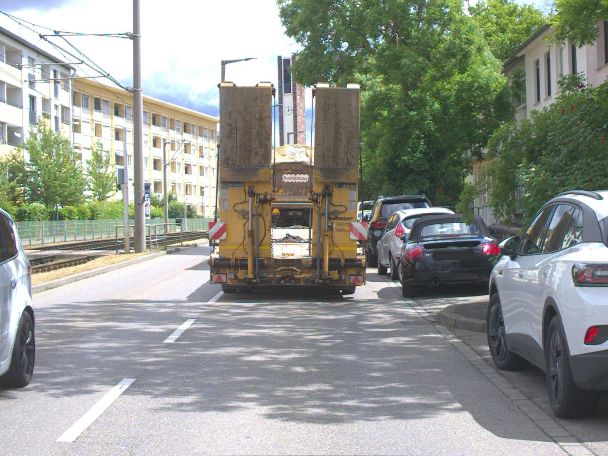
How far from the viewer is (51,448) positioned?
823 centimetres

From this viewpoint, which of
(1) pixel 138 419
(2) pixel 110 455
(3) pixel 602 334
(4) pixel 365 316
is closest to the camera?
(2) pixel 110 455

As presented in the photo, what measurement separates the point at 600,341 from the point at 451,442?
119cm

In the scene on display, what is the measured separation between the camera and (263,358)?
1313cm

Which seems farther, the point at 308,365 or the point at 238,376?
the point at 308,365

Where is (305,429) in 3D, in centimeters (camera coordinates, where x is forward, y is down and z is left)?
(903, 139, -1)

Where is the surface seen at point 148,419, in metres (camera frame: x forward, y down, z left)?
(9.39, 1.37, 1.12)

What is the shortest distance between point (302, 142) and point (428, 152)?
48.7 ft

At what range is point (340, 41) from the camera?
45962mm

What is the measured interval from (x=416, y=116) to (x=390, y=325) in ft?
95.6

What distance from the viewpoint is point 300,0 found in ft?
156

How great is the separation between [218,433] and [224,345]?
5509 millimetres

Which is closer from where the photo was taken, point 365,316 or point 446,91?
point 365,316

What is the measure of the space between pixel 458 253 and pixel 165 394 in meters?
11.6

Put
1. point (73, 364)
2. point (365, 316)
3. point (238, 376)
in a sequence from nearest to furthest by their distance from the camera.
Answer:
point (238, 376)
point (73, 364)
point (365, 316)

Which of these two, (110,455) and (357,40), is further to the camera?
(357,40)

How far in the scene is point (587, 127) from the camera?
16.4 metres

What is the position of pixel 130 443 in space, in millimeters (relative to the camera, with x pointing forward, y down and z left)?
(8479, 1391, 1131)

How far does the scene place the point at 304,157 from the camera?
3177cm

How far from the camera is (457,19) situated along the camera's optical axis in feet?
140

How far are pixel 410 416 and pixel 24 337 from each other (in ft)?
10.7

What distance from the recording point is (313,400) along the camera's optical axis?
1041cm

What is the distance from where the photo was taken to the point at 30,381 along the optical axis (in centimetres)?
1079
